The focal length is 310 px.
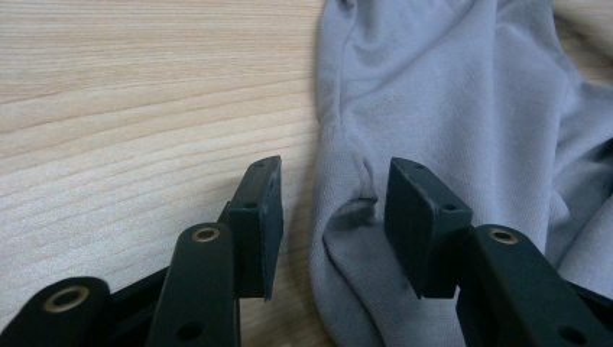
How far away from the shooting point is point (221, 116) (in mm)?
133

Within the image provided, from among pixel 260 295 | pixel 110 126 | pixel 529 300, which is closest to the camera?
pixel 529 300

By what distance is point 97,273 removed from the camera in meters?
0.09

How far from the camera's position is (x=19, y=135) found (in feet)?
0.35

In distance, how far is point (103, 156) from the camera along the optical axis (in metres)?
0.11

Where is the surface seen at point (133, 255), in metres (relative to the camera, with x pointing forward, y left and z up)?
(0.097, 0.054, -0.025)

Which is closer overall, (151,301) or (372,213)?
(151,301)

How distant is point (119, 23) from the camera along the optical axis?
0.15 m

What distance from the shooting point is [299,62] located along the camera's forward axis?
6.42 inches

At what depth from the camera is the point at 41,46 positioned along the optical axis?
5.11 inches

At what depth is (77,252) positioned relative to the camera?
9.3 centimetres

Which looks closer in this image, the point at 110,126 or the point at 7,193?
the point at 7,193

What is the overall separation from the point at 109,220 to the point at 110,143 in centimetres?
3.1

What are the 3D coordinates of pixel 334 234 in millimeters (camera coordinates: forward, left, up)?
(93, -8, -18)

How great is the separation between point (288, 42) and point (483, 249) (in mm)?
144

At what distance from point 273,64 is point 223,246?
116 millimetres

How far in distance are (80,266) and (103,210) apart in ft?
0.06

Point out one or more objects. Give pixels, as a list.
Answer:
- garment (448, 109)
